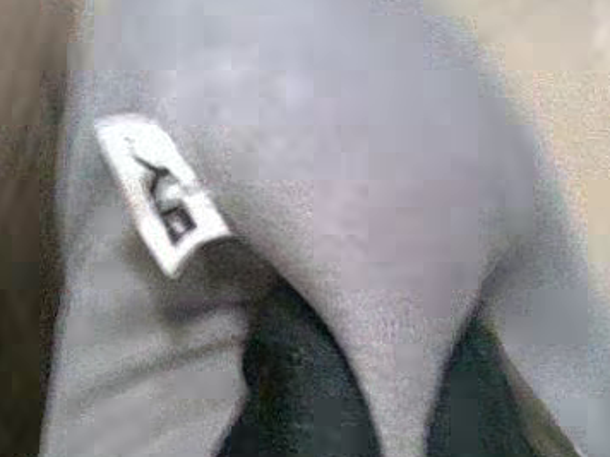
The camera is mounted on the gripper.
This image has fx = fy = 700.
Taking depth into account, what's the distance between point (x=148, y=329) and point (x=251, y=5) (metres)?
Approximately 0.050 meters
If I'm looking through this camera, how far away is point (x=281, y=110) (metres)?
Approximately 0.086 meters
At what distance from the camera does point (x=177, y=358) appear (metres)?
Approximately 0.087 meters
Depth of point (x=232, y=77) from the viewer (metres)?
Approximately 0.091 meters
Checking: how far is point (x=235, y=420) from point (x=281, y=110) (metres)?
Approximately 0.038 meters
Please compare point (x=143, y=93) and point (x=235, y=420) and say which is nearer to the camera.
Point (x=235, y=420)
